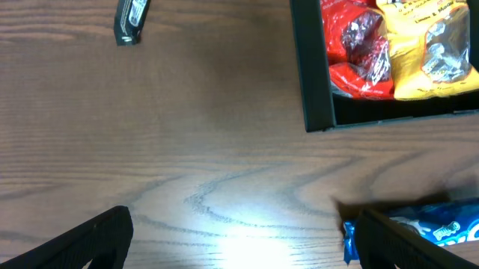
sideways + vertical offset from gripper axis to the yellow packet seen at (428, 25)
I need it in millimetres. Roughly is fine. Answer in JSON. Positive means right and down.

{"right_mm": 186, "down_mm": -65}

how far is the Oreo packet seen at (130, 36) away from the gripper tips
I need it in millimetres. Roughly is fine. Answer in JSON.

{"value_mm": 273}

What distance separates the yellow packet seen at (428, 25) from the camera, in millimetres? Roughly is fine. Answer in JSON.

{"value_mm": 238}

